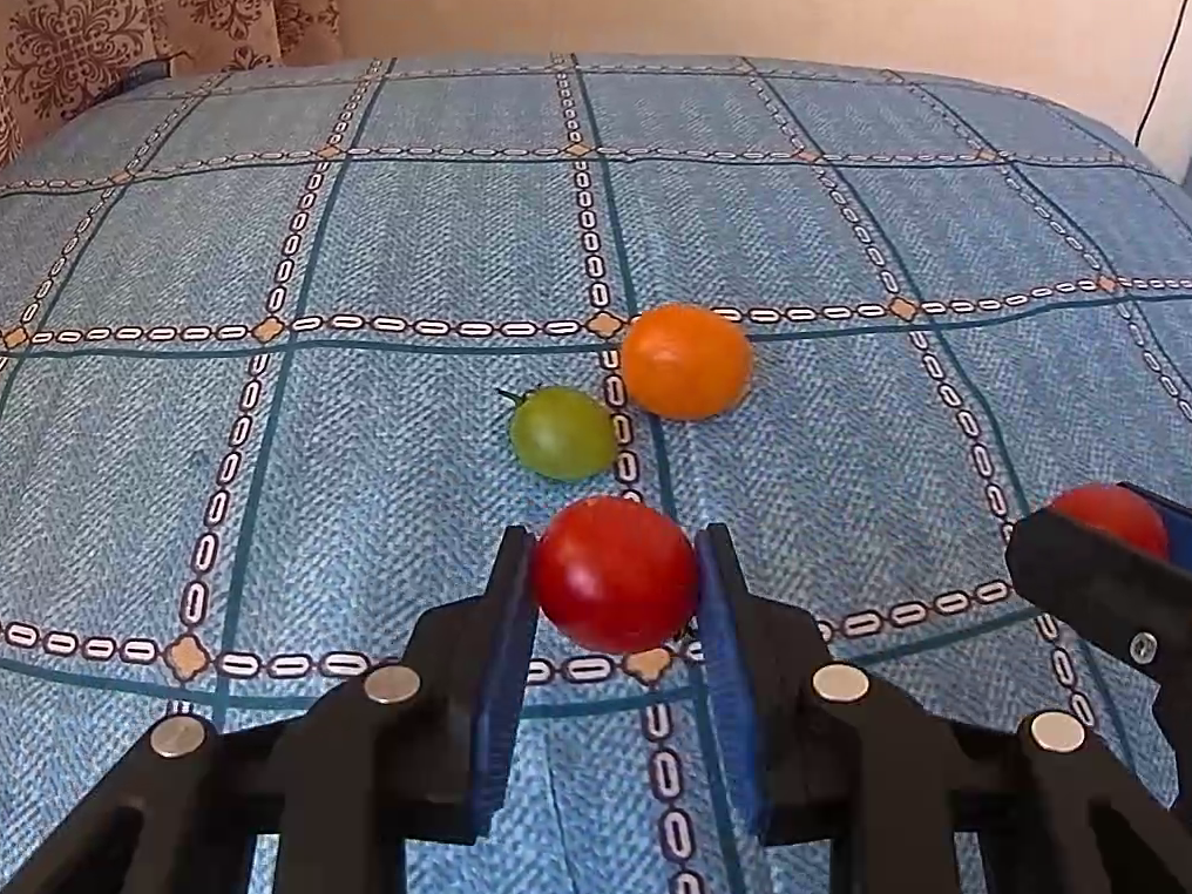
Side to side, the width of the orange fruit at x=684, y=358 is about 42 millimetres.
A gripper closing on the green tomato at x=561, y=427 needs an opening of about 30 millimetres.
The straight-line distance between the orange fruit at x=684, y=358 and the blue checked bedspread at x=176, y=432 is 174 millimetres.
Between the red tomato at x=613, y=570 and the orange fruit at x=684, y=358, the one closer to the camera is the red tomato.
